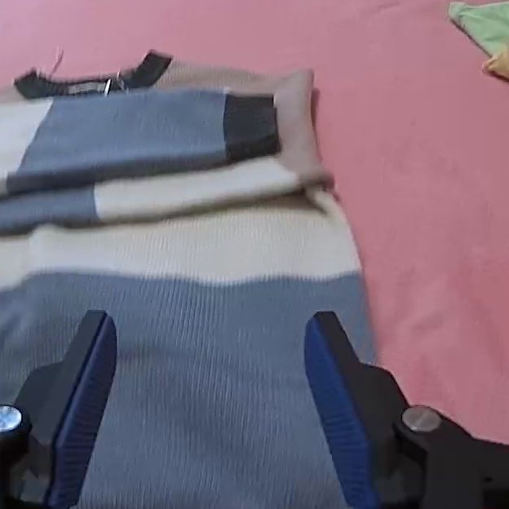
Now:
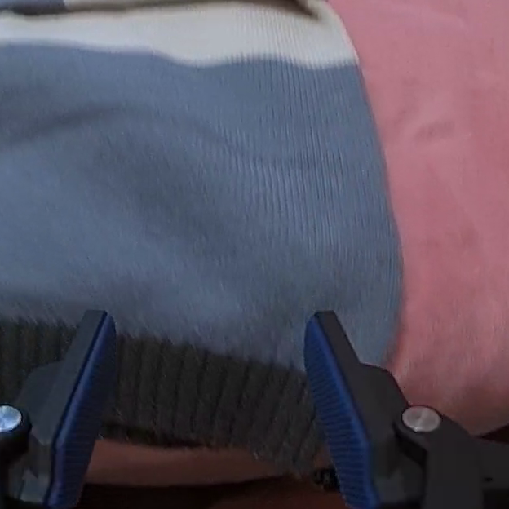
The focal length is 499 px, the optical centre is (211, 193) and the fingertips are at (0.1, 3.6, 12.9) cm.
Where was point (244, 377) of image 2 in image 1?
out of view
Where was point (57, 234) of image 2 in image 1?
[121, 455]
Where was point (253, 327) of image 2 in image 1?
out of view
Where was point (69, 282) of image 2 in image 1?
[134, 494]
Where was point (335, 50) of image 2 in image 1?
[341, 257]
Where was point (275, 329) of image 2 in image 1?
out of view
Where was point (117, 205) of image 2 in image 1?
[167, 433]
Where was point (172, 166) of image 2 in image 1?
[207, 400]
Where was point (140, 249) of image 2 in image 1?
[187, 467]
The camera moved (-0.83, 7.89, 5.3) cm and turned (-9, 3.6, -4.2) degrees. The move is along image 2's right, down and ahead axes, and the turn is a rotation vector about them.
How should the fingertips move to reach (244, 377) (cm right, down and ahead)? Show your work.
In image 1: out of view, so can't triangulate
Estimated depth ≈ 16.9 cm
Right of the camera ≈ 1.2 cm
Down from the camera ≈ 6.6 cm
From the fingertips = (right, down, depth) - fingertips = (1.2, 6.6, 16.9) - (0.1, 3.6, 12.9) = (1.1, 3.0, 4.0) cm
Between the fingers? no
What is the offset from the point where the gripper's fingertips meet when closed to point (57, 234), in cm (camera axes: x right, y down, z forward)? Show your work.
In image 1: (121, 455)
Lens distortion: too large to triangulate
Estimated depth ≈ 19.6 cm
Right of the camera ≈ -6.2 cm
Down from the camera ≈ 1.7 cm
From the fingertips = (right, down, depth) - fingertips = (-6.2, 1.7, 19.6) - (0.1, 3.6, 12.9) = (-6.3, -1.9, 6.7) cm
Between the fingers? no
